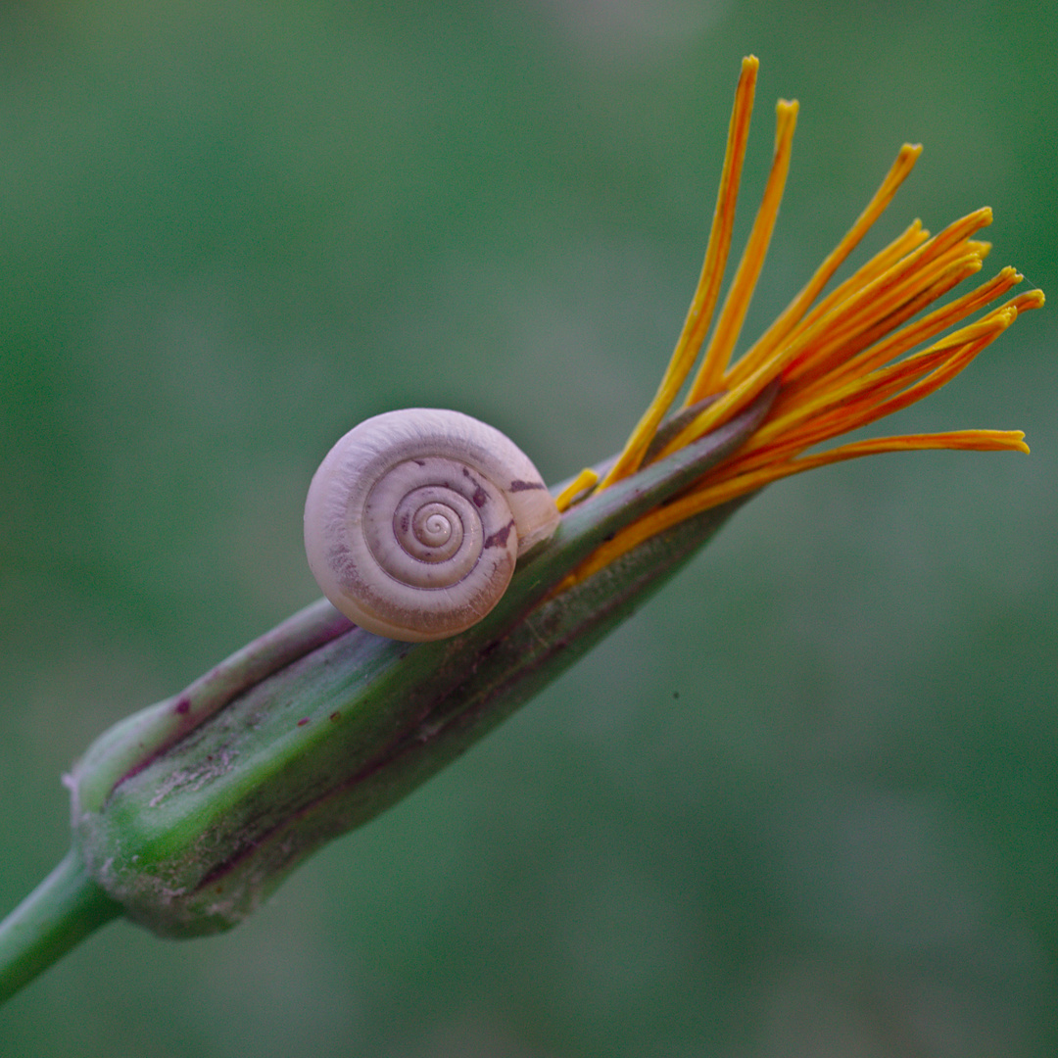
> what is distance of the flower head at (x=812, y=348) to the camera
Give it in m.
0.046 meters
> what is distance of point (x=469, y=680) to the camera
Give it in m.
0.048 meters
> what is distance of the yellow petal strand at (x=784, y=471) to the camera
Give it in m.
0.047 meters
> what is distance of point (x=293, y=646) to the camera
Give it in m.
0.048 meters
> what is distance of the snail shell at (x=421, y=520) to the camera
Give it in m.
0.042 meters
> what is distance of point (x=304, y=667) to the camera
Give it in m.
0.048 meters
